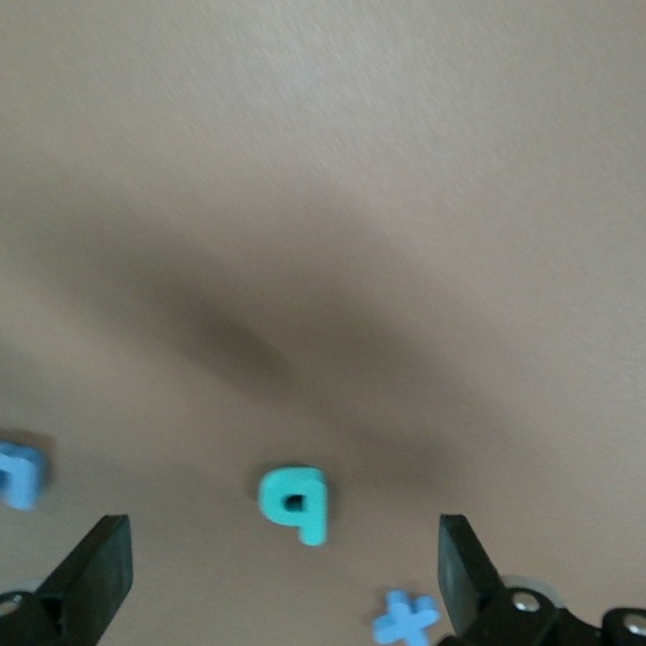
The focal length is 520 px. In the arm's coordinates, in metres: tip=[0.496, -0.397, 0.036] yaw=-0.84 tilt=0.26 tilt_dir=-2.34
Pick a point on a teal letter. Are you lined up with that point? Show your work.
Teal letter: at (294, 504)
Spot straight below the gripper: (290, 443)
Error right in the image: about 0.000 m
Error up in the image: about -0.028 m
Image right, in the arm's axes = (cos(yaw), sin(yaw)) = (cos(-0.84), sin(-0.84)) = (0.667, -0.745)
Image up, in the arm's axes = (-sin(yaw), cos(yaw)) = (0.745, 0.667)
Move = error right * image right + error up * image up = 0.000 * (0.667, -0.745) + (-0.028) * (0.745, 0.667) = (-0.021, -0.019) m
Target = tip + move = (0.496, -0.397) + (-0.021, -0.019) = (0.475, -0.416) m
Length of the move = sqrt((-0.021)^2 + (-0.019)^2) = 0.028 m
Lined up (within 0.02 m)? 0.028 >= 0.02, so no
